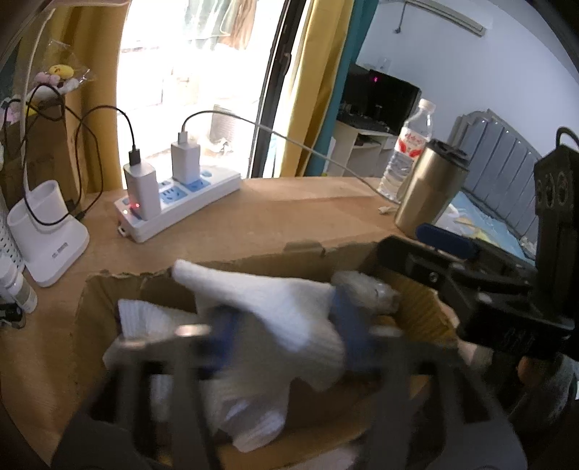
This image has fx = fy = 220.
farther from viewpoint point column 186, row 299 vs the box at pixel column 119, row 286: point column 186, row 299
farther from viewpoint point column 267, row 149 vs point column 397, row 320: point column 267, row 149
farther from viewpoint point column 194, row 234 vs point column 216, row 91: point column 216, row 91
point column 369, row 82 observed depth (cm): 135.9
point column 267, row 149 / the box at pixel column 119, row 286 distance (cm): 117.6
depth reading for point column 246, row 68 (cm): 119.7
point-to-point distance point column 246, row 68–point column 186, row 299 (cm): 160.1
